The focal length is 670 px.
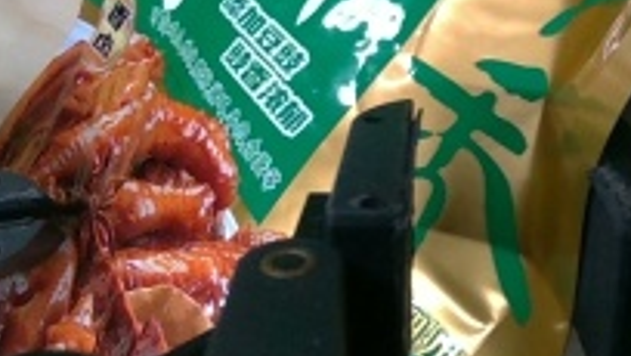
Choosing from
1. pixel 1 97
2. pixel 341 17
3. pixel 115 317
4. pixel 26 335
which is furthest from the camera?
pixel 1 97

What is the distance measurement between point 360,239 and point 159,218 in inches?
3.44

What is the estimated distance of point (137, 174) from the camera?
0.513 ft

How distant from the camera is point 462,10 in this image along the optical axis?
11.2 cm

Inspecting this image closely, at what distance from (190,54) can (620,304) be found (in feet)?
0.357

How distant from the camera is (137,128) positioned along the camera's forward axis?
0.519ft

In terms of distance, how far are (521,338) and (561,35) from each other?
0.158ft

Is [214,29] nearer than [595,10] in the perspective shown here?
No

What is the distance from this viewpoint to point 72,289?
16.9cm

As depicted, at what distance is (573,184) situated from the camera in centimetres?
8.3

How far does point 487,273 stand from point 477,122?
0.025 metres

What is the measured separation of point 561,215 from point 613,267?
0.020 m

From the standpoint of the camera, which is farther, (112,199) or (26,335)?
(26,335)

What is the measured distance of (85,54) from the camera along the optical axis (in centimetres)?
17.8

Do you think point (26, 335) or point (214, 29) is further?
point (26, 335)

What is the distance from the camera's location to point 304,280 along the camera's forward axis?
0.221ft

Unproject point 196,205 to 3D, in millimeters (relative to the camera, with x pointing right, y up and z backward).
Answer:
(-23, -5, -143)

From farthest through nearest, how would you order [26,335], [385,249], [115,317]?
[26,335], [115,317], [385,249]

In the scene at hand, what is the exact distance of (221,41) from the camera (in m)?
0.145

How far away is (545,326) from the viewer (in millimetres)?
104

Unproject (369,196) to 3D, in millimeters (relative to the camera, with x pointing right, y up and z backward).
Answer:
(6, -2, -73)

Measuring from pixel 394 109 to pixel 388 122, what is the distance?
2.1cm

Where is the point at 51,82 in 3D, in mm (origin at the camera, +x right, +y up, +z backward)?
(-70, 26, -190)
